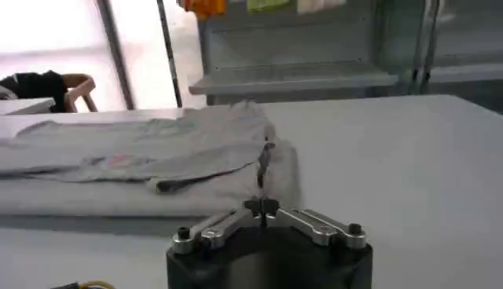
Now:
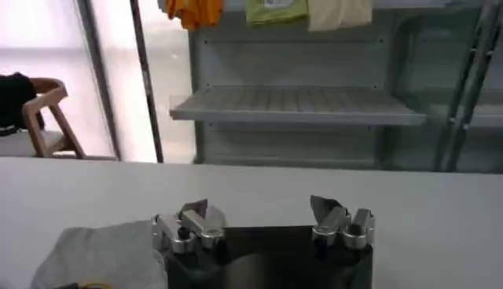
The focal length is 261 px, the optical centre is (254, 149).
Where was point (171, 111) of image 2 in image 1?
[189, 88]
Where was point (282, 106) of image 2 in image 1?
[281, 78]
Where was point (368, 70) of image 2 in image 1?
[354, 45]
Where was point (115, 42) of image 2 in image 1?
[131, 38]
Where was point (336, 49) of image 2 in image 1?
[325, 28]
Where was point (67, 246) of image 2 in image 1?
[159, 136]
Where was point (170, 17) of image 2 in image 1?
[186, 10]
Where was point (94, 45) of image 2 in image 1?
[114, 41]
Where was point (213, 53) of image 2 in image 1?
[220, 40]
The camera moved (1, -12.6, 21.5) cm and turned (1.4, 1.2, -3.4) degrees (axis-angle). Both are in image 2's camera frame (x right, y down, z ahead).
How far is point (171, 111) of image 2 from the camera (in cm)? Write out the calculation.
In image 1: (189, 88)
Lens distortion: small
Corrected for the turn = (189, 88) rotated by (-1.4, -1.2, 3.4) degrees = (187, 90)
Parallax in y = 90 - 111 = -21 px
Pixels from centre = 90 - 149 = -59 px
Depth = (focal length · move down - pixels from centre · move ahead) / parallax = (261 · (-12.6) - (-59) · 21.5) / (-21) = (-3288.6 - (-1268.5)) / (-21) = -2020.1 / (-21) = 96.2 cm
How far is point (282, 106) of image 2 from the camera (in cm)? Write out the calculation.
In image 1: (281, 78)
Lens distortion: small
Corrected for the turn = (281, 78) rotated by (-1.4, -1.2, 3.4) degrees = (279, 86)
Parallax in y = 86 - 106 = -20 px
Pixels from centre = 86 - 149 = -63 px
Depth = (focal length · move down - pixels from centre · move ahead) / parallax = (261 · (-12.6) - (-63) · 21.5) / (-20) = (-3288.6 - (-1354.5)) / (-20) = -1934.1 / (-20) = 96.7 cm
